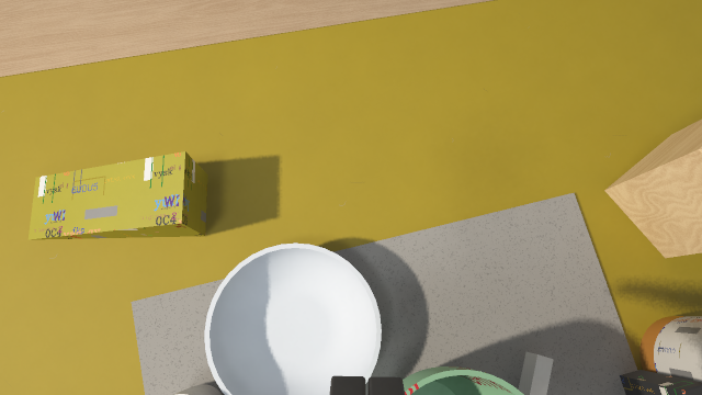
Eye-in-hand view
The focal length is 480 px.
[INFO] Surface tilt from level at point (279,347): 0°
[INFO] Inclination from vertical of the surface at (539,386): 90°
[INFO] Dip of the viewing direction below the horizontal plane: 77°
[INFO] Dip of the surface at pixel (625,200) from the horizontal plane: 90°
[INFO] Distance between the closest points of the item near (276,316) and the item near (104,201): 1.5 inches
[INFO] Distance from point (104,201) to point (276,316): 5.4 inches
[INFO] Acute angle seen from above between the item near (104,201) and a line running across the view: 1°
